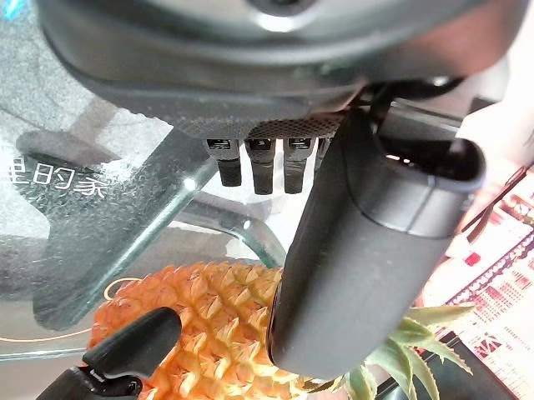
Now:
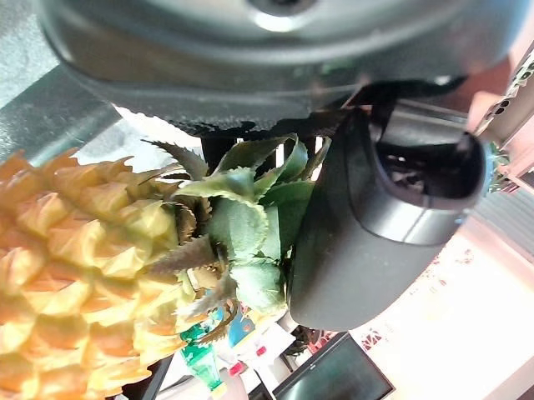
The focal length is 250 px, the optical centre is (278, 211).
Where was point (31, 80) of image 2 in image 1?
hidden
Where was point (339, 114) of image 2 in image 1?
on the gripper
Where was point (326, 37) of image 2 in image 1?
on the gripper
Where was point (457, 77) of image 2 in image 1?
on the gripper
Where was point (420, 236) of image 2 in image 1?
on the gripper
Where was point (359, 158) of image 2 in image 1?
on the gripper
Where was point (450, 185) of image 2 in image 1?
on the gripper
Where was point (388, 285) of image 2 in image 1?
on the gripper
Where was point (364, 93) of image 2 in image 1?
on the gripper
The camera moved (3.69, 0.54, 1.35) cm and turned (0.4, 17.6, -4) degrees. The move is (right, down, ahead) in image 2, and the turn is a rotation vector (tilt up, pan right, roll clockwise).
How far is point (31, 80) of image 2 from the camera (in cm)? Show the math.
Same point in image 1: hidden, so can't triangulate
Depth by eye ≈ 19.8 cm
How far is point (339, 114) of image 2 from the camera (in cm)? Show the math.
Same point in image 1: it moves with the camera, so can't triangulate
Depth by eye ≈ 6.3 cm
